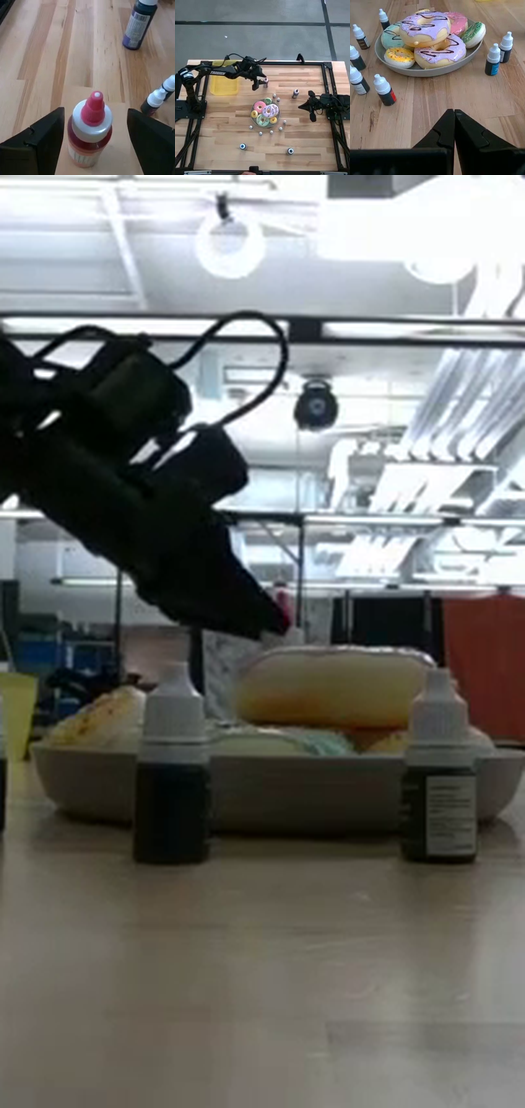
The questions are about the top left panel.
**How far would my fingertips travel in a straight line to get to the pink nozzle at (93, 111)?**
13 mm.

